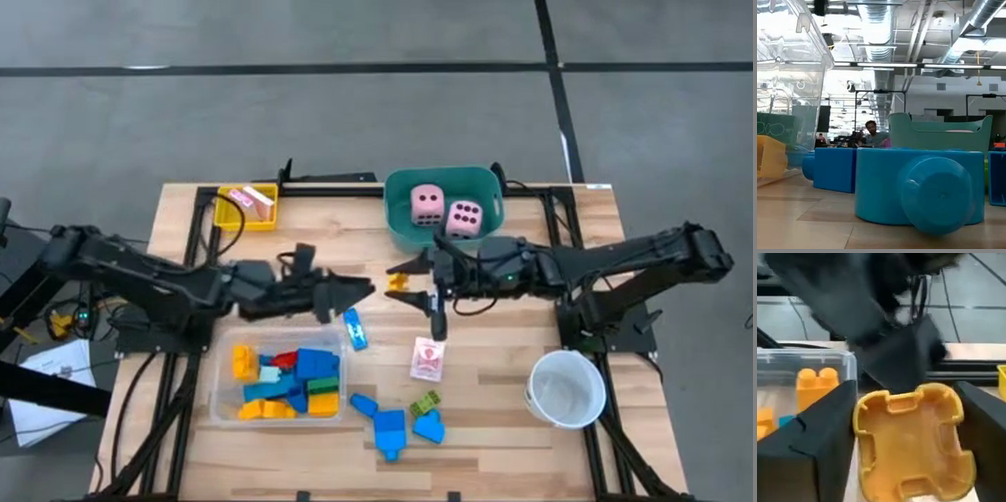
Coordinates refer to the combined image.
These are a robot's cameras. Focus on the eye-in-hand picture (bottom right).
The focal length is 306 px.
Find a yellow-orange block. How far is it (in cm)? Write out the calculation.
Location: (911, 446)
Opposite edges: (858, 455), (958, 439)
Size in pixels = √((958 - 858)² + (455 - 439)²) = 101 px
Real size ≈ 3.0 cm
Distance = focal length × real size / size in pixels = 306 × 3.0 / 101 = 9.1 cm
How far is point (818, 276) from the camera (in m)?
0.162
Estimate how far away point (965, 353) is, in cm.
77.0
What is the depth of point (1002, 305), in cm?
326.7
